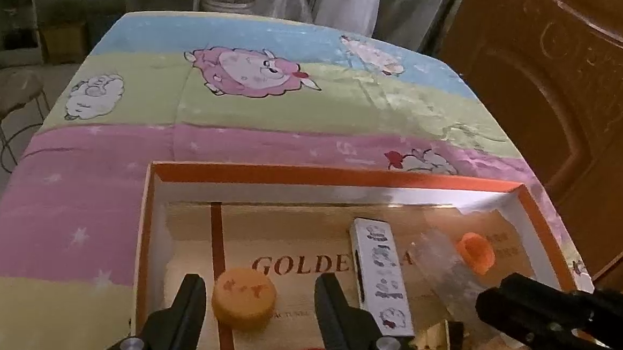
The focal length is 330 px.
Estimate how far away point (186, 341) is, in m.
0.09
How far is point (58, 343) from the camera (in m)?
0.12
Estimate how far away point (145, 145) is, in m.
0.22
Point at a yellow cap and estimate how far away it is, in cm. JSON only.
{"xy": [244, 293], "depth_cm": 14.4}
